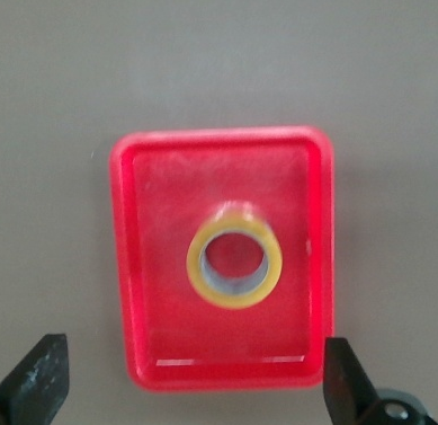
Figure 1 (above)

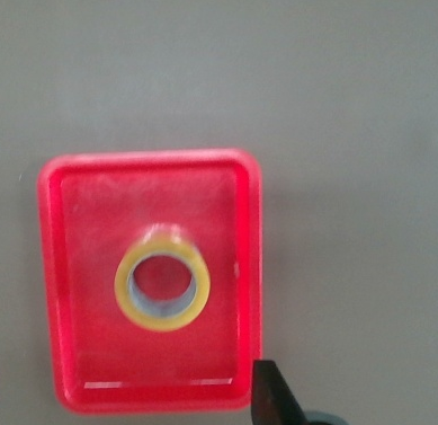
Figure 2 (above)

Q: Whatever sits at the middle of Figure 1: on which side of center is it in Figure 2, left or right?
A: Left.
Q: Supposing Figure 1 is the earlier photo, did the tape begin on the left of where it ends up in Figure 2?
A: No.
